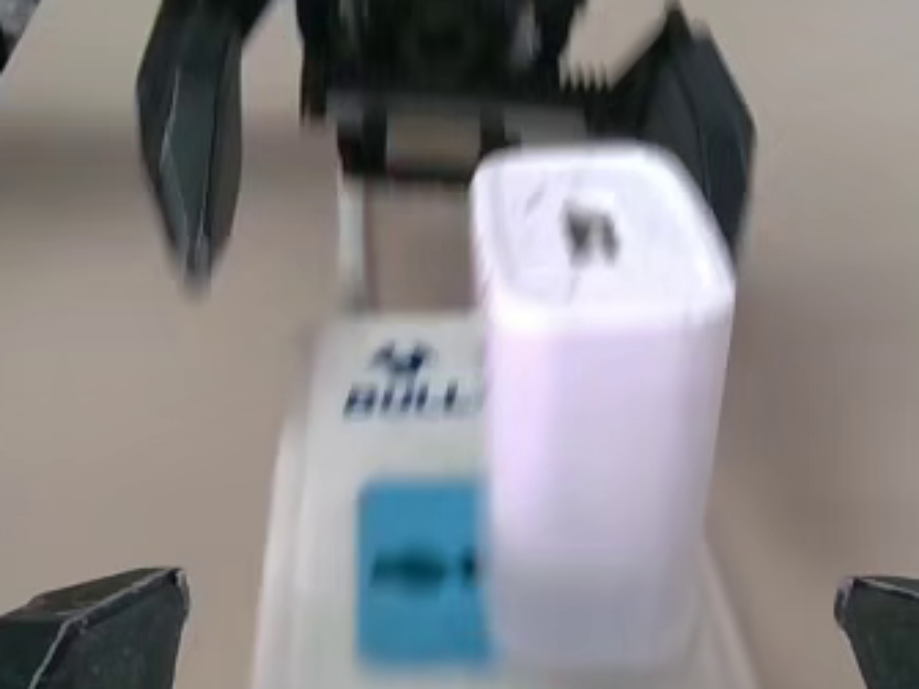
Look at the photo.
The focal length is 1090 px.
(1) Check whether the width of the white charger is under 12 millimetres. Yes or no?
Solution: no
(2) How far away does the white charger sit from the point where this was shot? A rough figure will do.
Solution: 105 millimetres
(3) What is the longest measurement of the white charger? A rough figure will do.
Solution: 61 millimetres
